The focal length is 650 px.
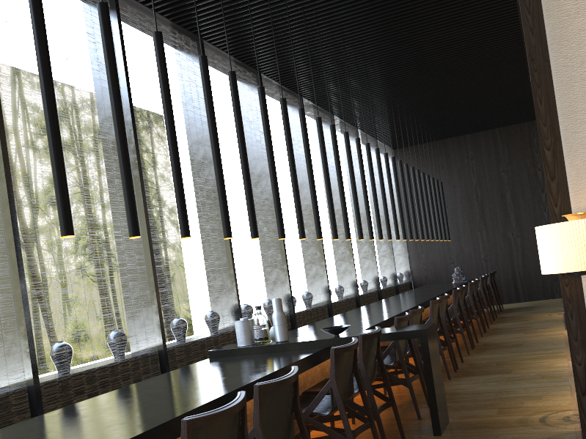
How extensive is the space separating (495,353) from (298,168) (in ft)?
12.4

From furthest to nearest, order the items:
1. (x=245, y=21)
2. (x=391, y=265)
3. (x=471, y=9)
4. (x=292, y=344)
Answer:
(x=391, y=265) → (x=471, y=9) → (x=245, y=21) → (x=292, y=344)

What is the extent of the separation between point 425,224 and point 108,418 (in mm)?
9053

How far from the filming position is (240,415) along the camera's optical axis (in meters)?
2.55

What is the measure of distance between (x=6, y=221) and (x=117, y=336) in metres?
1.39

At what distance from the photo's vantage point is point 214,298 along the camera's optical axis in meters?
6.59

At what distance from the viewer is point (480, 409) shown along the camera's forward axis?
5.07m

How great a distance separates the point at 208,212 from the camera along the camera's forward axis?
709cm

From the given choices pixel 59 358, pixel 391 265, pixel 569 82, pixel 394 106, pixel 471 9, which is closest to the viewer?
pixel 569 82

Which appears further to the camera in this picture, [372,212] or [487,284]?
[372,212]

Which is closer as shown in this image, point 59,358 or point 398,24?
point 59,358

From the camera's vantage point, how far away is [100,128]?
5.37 meters

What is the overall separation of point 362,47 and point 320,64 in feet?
2.19

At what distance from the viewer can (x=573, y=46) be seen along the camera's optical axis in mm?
3099

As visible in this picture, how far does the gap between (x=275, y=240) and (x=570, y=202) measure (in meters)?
5.45

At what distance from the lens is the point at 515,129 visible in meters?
14.5

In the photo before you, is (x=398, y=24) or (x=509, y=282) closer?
(x=398, y=24)

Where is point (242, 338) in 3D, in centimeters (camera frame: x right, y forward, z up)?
(-41, 516, -95)

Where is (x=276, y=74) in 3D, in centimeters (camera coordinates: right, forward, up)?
(-21, 872, 190)

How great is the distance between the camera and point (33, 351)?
417 centimetres

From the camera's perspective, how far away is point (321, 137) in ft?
22.0

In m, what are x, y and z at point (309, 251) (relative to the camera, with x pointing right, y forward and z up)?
(0.23, 9.36, -0.46)

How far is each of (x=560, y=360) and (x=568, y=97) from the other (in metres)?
4.43
